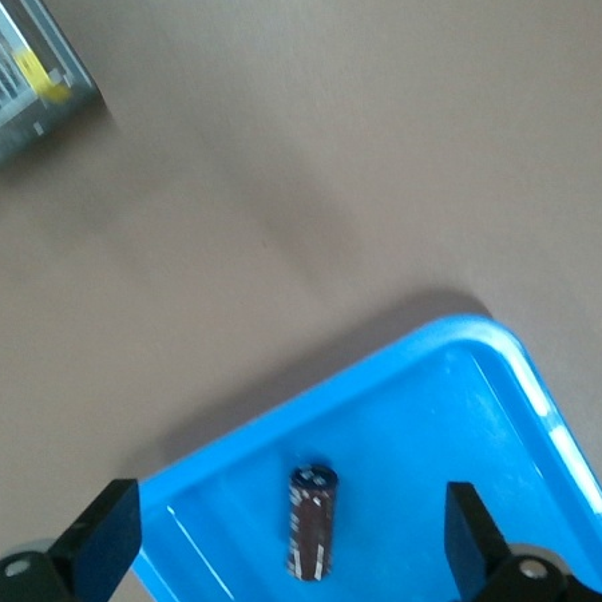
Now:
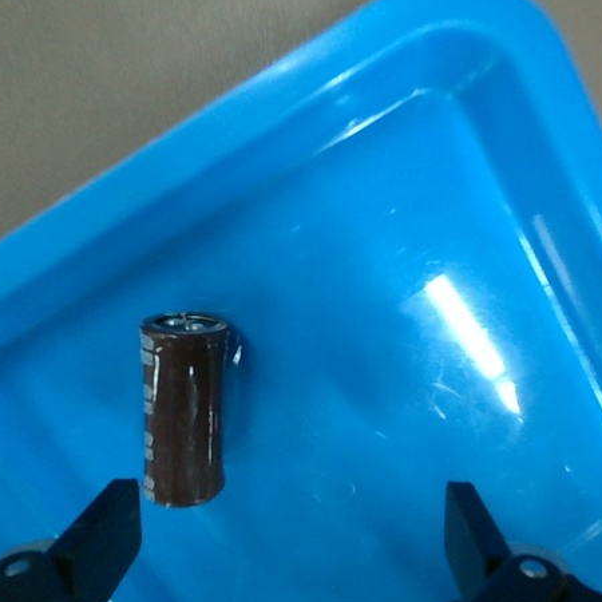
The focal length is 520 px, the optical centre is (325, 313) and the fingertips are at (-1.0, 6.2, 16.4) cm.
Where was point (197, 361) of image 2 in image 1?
[321, 502]
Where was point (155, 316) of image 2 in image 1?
[293, 468]
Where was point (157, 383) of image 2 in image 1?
[298, 513]
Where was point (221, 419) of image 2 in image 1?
[332, 529]
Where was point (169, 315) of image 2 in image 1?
[301, 468]
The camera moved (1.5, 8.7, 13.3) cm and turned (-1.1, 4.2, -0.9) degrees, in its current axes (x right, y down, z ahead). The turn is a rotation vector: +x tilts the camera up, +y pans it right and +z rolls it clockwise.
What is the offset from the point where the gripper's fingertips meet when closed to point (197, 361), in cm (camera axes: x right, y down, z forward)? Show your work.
Same point in image 1: (321, 502)
Lens distortion: small
With the camera's turn undone = (321, 502) rotated by (1.1, -4.2, 0.9) degrees = (280, 491)
Disparity in y = 491 - 361 = 130 px
Pixels from centre = 491 - 313 = 178 px
Depth = (focal length * move down - pixels from centre * move ahead) / disparity = (520 * 8.7 - 178 * 13.3) / 130 = (4524 - 2367.4) / 130 = 2156.6 / 130 = 16.6 cm
Right of the camera = (x - centre x) * depth / focal length = (197 - 325) * 16.6 / 520 = -4.1 cm
Down from the camera = (y - centre y) * depth / focal length = (361 - 313) * 16.6 / 520 = 1.5 cm
Offset = (right, down, depth) - fingertips = (-4.1, 1.5, 16.6) - (-1.0, 6.2, 16.4) = (-3.1, -4.7, 0.2) cm
Between the fingers? no
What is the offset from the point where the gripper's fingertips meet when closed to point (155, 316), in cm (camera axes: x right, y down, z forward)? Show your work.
Same point in image 1: (293, 468)
Lens distortion: small
With the camera's turn undone = (293, 468) rotated by (1.1, -4.2, 0.9) degrees = (252, 457)
Disparity in y = 457 - 316 = 141 px
Pixels from centre = 457 - 313 = 144 px
Depth = (focal length * move down - pixels from centre * move ahead) / disparity = (520 * 8.7 - 144 * 13.3) / 141 = (4524 - 1915.2) / 141 = 2608.8 / 141 = 18.5 cm
Right of the camera = (x - centre x) * depth / focal length = (155 - 325) * 18.5 / 520 = -6.0 cm
Down from the camera = (y - centre y) * depth / focal length = (316 - 313) * 18.5 / 520 = 0.1 cm
Offset = (right, down, depth) - fingertips = (-6.0, 0.1, 18.5) - (-1.0, 6.2, 16.4) = (-5.0, -6.1, 2.1) cm
Between the fingers? no
